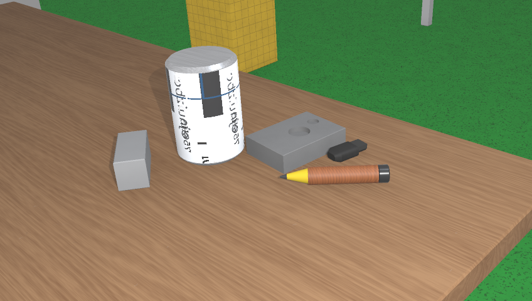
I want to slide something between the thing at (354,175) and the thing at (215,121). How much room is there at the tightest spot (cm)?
7.1
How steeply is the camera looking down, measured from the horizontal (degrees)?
28
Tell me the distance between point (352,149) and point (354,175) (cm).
5.7
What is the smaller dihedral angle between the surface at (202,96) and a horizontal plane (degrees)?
90
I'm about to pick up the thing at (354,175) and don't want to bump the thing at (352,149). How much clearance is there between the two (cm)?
2.9
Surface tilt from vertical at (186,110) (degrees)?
0
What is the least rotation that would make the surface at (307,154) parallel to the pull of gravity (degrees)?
0
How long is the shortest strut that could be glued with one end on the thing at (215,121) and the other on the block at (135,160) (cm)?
3.0
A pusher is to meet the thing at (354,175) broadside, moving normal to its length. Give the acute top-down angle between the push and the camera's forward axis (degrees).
2
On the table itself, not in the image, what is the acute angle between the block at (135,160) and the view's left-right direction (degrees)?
81
